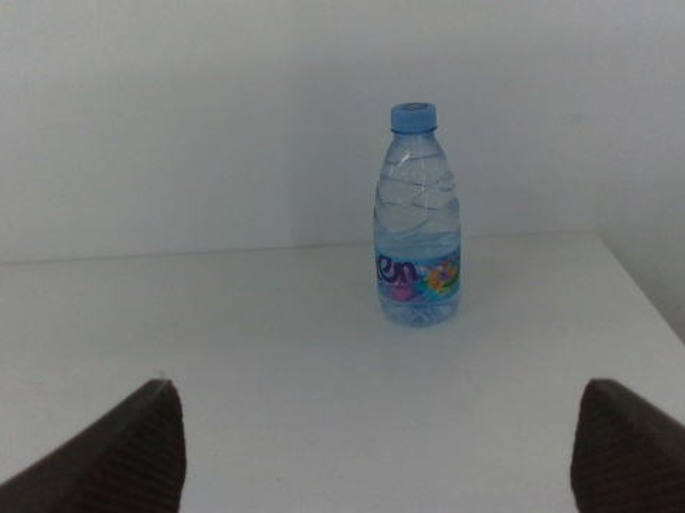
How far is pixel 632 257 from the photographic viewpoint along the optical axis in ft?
2.138

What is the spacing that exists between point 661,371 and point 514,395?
0.104 meters

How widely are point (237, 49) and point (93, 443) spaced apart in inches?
20.77

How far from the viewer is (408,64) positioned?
1.891 ft

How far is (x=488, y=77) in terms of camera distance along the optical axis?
580mm

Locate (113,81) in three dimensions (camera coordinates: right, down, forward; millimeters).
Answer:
(-207, -158, 588)

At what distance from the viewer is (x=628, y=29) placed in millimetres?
558

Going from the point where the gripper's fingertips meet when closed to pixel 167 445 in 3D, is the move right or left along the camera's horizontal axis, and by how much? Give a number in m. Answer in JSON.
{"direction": "left", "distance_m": 0.037}

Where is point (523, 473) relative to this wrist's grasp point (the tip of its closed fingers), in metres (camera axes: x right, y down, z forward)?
(0.094, 0.091, 0.246)

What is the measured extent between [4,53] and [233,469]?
0.434 m

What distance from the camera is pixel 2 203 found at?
0.646 m

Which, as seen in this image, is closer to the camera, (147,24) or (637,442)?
(637,442)

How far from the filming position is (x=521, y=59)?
1.878 ft

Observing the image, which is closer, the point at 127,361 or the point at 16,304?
the point at 127,361

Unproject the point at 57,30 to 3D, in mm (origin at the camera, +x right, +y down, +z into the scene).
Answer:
(-249, -198, 568)

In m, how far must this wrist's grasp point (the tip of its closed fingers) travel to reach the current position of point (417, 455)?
0.281

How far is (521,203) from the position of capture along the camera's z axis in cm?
63.2

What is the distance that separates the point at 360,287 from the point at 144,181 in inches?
9.38

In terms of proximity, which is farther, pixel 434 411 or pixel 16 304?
pixel 16 304

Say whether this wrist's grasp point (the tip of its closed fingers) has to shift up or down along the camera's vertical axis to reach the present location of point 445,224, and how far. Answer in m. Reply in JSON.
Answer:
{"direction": "up", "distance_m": 0.055}

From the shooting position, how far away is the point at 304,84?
58.5 cm

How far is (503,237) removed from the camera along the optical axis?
0.652 m

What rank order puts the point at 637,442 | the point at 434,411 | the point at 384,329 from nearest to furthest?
1. the point at 637,442
2. the point at 434,411
3. the point at 384,329

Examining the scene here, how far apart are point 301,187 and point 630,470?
1.806 feet

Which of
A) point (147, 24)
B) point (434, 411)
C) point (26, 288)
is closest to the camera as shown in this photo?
point (434, 411)

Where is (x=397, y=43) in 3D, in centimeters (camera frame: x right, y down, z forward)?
(4.8, -18.7, 56.8)

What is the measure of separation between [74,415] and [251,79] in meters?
0.321
